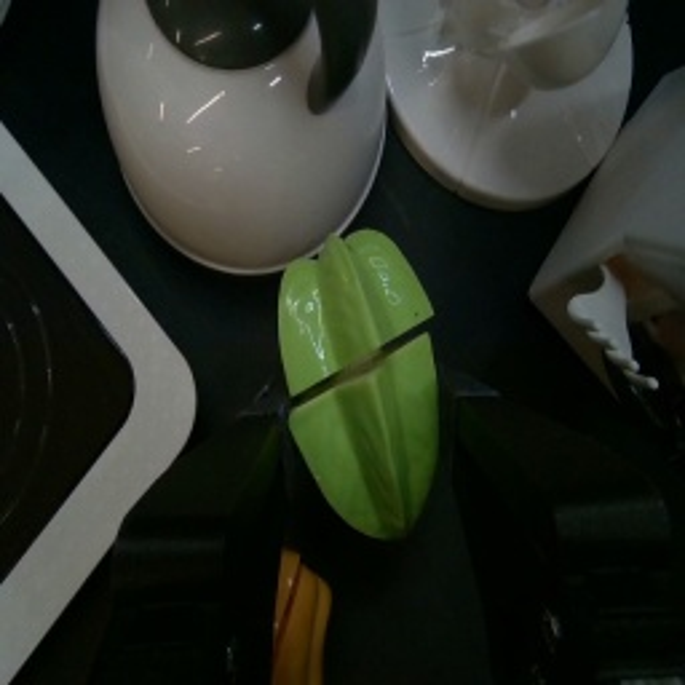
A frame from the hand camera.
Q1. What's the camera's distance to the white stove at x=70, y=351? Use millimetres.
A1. 148 millimetres

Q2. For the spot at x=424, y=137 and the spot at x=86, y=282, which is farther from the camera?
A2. The spot at x=424, y=137

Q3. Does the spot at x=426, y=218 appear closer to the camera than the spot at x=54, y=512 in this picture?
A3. No

